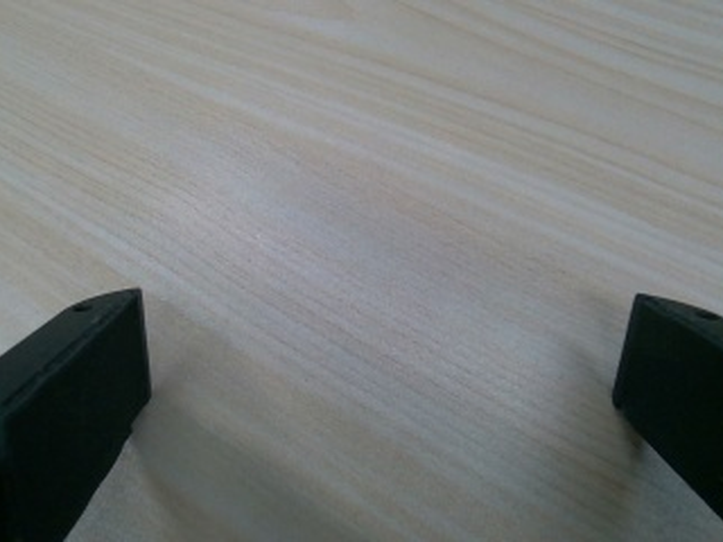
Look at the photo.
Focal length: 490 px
The surface at <656, 299> is at a depth of 0.09 metres.
Given the surface at <498, 170> and the surface at <482, 373>, the farther one from the lens is the surface at <498, 170>.
In the depth comparison of the surface at <437, 452> and the surface at <403, 163>, the closer one is the surface at <437, 452>.
The surface at <218, 159> appears at a camera distance of 0.15 metres.
The camera sees the surface at <263, 265> at a depth of 0.14 metres.
